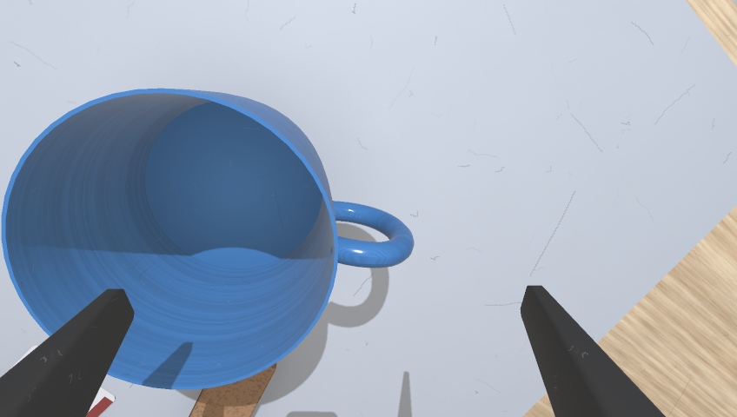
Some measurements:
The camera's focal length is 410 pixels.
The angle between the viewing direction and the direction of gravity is 17 degrees.
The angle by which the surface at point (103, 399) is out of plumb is 90 degrees.
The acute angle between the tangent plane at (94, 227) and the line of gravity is 2 degrees.
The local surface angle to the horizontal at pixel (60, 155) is 90 degrees.
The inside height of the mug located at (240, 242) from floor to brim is 9 cm.
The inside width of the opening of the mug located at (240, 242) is 10 cm.
